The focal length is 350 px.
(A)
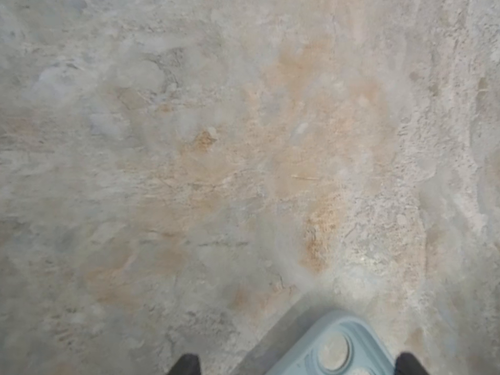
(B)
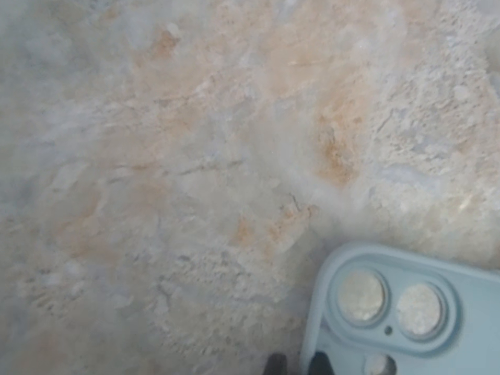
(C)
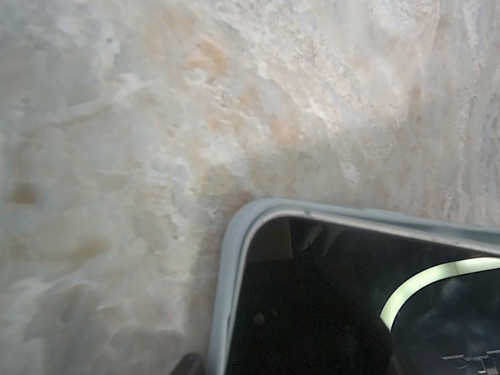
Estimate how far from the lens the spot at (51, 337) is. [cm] approximately 8.7 centimeters
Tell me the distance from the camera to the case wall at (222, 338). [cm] approximately 9.5 centimeters
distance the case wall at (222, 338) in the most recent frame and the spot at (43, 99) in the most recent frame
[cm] approximately 6.9 centimeters
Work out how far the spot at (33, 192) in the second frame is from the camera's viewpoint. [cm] approximately 11.0 centimeters
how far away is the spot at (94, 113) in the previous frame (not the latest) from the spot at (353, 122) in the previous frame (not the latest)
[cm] approximately 7.8 centimeters
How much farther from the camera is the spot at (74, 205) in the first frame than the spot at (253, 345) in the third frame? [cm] 3.6 centimeters
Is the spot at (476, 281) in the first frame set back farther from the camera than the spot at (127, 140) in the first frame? yes
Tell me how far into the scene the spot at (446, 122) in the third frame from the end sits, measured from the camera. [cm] approximately 17.0 centimeters
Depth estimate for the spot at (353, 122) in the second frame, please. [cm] approximately 10.5 centimeters
